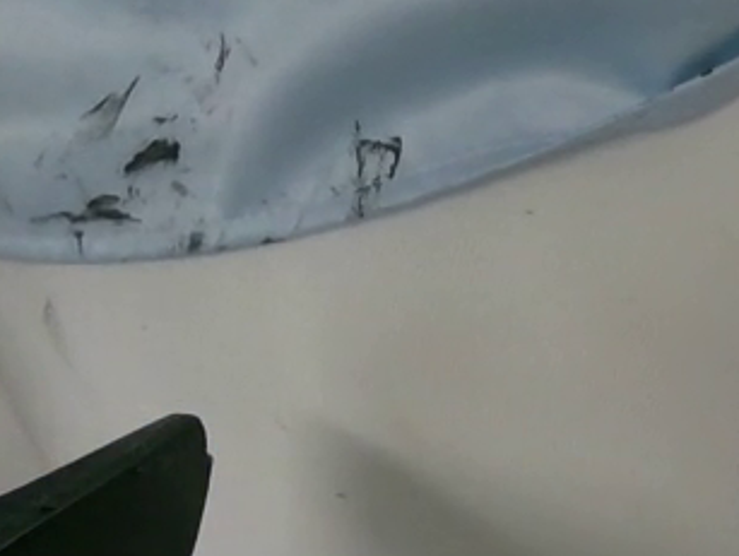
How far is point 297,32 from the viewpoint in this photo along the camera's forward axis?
7.44 inches

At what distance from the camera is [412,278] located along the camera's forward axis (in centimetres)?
18.6

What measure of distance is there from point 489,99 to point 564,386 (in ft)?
0.185

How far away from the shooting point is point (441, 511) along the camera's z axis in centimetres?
18.1

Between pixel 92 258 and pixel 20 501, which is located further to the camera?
pixel 92 258

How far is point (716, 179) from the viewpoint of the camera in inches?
6.93

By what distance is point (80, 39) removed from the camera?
21.3 cm

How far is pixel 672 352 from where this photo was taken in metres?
0.173

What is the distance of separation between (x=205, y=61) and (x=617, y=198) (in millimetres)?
87

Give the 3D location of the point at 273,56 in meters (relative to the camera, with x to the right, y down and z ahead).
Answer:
(-0.018, -0.043, 0.191)

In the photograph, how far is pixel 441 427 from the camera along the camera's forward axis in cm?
18.2

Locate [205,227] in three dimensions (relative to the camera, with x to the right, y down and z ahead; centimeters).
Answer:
(-3.2, -1.0, 19.7)

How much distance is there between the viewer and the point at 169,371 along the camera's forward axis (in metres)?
0.209

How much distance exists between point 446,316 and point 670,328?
43 millimetres

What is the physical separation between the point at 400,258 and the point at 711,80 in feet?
0.224

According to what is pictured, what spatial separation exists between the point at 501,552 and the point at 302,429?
0.047 metres

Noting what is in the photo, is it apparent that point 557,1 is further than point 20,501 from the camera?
Yes

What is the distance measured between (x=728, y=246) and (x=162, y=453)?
10.9 cm

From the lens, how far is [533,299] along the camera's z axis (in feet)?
0.588

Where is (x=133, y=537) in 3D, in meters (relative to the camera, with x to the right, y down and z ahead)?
(-0.030, 0.033, 0.125)
